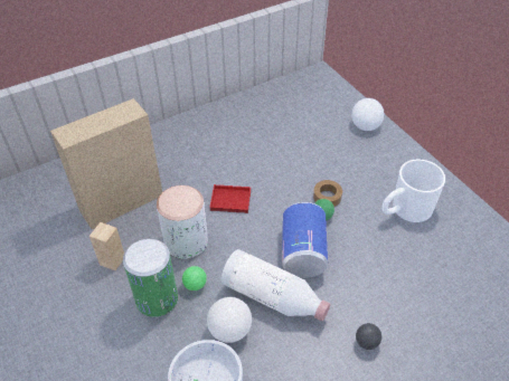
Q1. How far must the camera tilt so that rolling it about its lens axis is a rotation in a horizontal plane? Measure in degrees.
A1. 42

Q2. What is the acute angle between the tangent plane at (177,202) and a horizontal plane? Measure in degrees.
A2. 0

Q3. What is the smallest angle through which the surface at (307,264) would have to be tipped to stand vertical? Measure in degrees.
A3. 0

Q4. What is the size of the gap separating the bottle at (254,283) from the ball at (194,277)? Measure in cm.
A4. 2.6

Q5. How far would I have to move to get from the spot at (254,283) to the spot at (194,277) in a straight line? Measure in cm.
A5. 9.9

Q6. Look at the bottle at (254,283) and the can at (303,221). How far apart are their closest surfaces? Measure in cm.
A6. 0.9

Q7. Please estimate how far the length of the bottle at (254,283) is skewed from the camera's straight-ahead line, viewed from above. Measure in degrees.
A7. 59

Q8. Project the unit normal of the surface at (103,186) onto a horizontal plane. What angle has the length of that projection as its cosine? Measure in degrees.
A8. 0

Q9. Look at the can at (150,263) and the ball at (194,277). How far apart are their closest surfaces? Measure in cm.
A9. 1.2

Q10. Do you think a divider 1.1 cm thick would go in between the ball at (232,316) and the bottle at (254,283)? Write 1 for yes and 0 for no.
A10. 1

